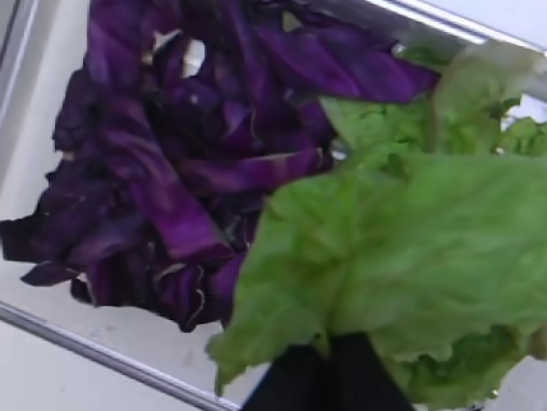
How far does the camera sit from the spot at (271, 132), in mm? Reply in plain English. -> The estimated depth of the spot at (271, 132) from the camera is 208 millimeters.
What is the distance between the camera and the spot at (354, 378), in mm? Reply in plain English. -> In camera coordinates, the spot at (354, 378) has a depth of 94 millimeters.
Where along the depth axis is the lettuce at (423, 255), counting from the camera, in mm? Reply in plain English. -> From where the picture was taken, the lettuce at (423, 255) is about 109 millimeters away.
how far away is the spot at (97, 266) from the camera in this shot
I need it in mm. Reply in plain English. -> The distance from the camera to the spot at (97, 266) is 221 millimeters.
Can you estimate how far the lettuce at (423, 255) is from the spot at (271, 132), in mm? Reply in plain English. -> A straight line from the spot at (271, 132) to the lettuce at (423, 255) would be 108 millimeters long.
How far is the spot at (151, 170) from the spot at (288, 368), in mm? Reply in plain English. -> The distance of the spot at (151, 170) from the spot at (288, 368) is about 124 millimeters.
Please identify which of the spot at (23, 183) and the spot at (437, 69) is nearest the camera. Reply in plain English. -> Looking at the spot at (23, 183) and the spot at (437, 69), the camera sits closer to the spot at (437, 69).
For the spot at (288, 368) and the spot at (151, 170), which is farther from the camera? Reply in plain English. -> Of the spot at (288, 368) and the spot at (151, 170), the more distant from the viewpoint is the spot at (151, 170).
